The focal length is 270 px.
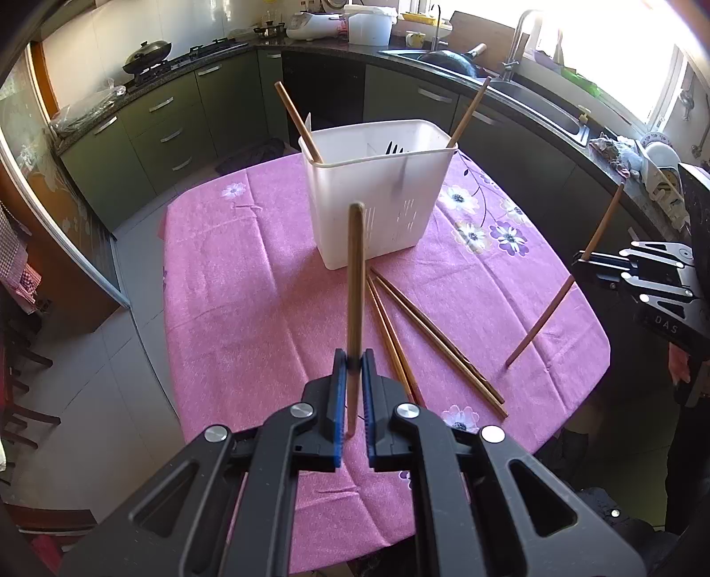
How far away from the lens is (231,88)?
1.173 metres

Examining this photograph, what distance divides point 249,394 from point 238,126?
1.771 m

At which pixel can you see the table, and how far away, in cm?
(249, 284), 32.1 cm

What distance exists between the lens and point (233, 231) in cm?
36.3

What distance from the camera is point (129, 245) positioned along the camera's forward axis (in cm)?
123.6

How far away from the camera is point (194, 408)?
24.2 cm

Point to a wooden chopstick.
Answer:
[355,284]

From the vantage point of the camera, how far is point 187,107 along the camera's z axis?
1.067 meters

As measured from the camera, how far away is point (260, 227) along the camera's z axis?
0.366 meters

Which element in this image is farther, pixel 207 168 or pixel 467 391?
pixel 207 168

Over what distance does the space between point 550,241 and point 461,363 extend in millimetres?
715

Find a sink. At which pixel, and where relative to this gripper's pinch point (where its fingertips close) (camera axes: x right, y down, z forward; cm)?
[542,102], offset (75.9, -78.9, 56.0)

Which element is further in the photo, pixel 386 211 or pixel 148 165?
pixel 148 165

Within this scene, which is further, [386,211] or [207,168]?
[207,168]

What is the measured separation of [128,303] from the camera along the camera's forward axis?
1.028 meters

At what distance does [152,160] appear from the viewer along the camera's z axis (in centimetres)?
113.7

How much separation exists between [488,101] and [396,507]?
0.910 m

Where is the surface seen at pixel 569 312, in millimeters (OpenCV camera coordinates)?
(330, 32, 317)

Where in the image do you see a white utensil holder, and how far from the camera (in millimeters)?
[377,200], 249 millimeters

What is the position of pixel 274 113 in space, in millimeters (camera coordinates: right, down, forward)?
(-499, -1134, 1423)

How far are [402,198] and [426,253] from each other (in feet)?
0.372
